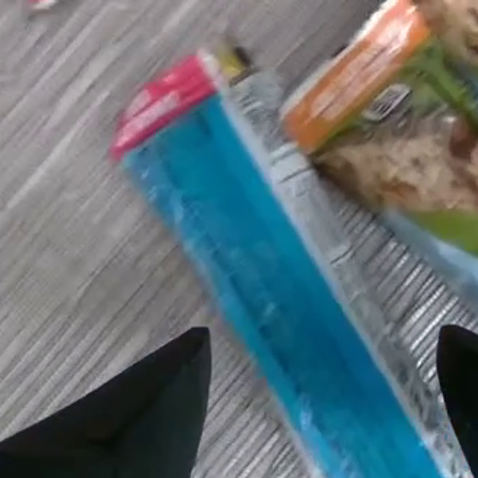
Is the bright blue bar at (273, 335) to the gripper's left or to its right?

Relative to the gripper, the bright blue bar at (273, 335) is on the left.

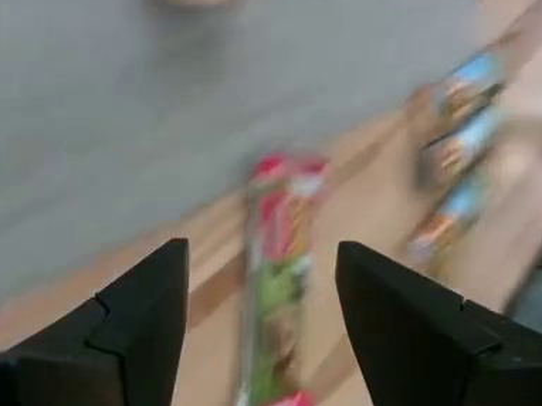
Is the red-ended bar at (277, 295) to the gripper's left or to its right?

Relative to the gripper, the red-ended bar at (277, 295) is on the right.

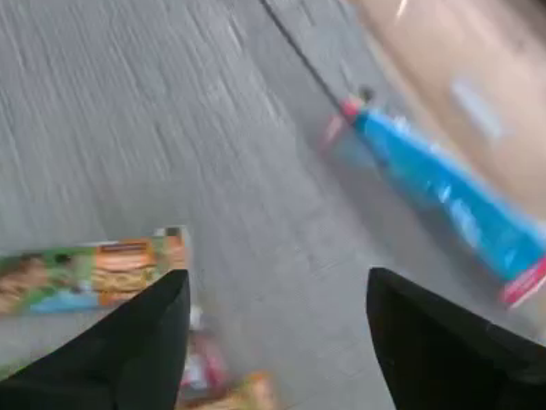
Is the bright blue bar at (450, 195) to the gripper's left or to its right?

Relative to the gripper, the bright blue bar at (450, 195) is on the right.

